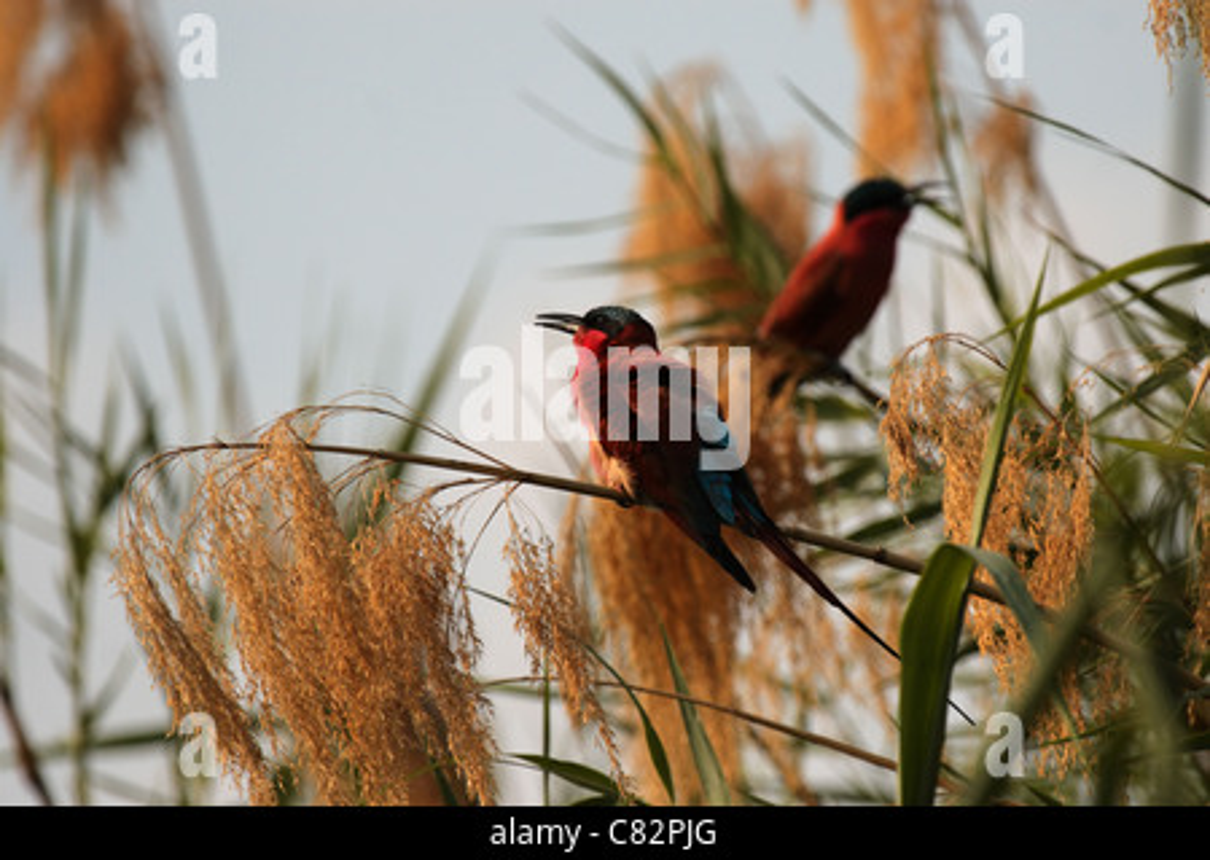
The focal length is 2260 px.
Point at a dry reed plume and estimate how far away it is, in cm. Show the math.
Location: (332, 622)
Endpoints: (122, 525), (606, 745)
Size in pixels = sqrt((606 - 122)^2 + (745 - 525)^2) = 532 px
Real size: about 15.9 cm
Depth = focal length * real size / size in pixels = 2260 * 15.9 / 532 = 67.5 cm
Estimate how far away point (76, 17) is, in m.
1.172
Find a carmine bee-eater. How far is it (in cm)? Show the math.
Location: (670, 442)
Endpoints: (566, 315), (896, 657)
Size in pixels = sqrt((896 - 566)^2 + (657 - 315)^2) = 475 px
Real size: about 17.5 cm
Depth = focal length * real size / size in pixels = 2260 * 17.5 / 475 = 83.3 cm
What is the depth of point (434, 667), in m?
0.668
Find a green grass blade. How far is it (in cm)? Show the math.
Location: (947, 600)
Endpoints: (904, 804), (1044, 262)
Size in pixels = sqrt((1044 - 904)^2 + (804 - 262)^2) = 560 px
Real size: about 15.1 cm
Depth = focal length * real size / size in pixels = 2260 * 15.1 / 560 = 60.9 cm
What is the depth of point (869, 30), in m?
1.100
